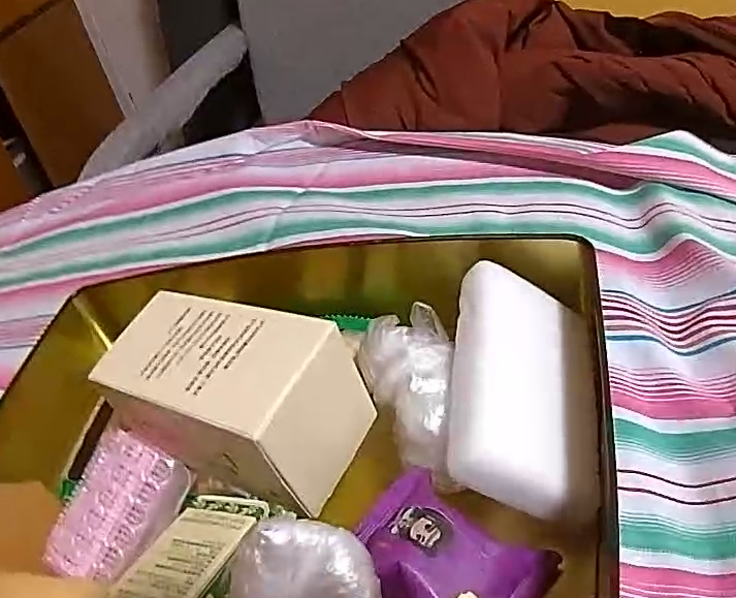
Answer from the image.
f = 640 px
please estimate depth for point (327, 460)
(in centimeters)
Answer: 21.8
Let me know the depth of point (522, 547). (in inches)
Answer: 7.5
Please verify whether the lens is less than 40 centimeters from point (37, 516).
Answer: yes
